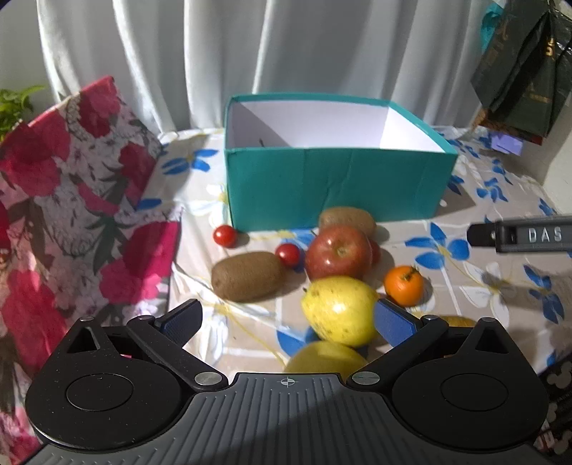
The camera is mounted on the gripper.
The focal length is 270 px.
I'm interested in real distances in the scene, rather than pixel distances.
Between pixel [452, 42] and pixel [240, 110], how far is it?
55.3cm
How far would I have to move to get from pixel [292, 79] to pixel [173, 23] in a straight line?
28.3cm
which one is more distant pixel [379, 141] or pixel [240, 110]
pixel [379, 141]
